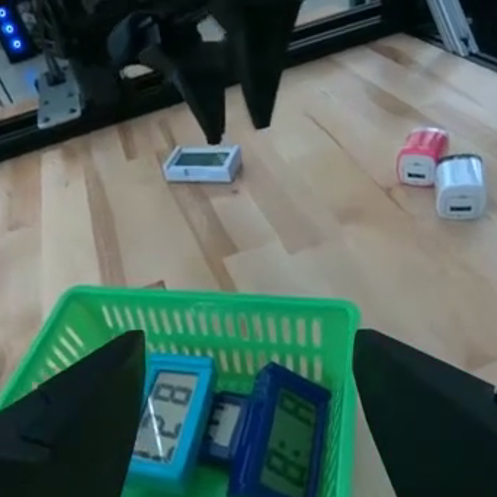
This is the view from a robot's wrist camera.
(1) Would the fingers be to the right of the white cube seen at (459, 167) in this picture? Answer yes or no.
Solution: No.
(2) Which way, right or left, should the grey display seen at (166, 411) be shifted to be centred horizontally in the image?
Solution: Right.
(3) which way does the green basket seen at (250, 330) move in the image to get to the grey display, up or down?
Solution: Down.
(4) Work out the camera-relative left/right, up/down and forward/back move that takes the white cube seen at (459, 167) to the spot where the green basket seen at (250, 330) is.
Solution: 5.6 inches to the left, 3.7 inches down, 3.0 inches back.
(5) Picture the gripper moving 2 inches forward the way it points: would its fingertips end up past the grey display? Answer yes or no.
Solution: No.
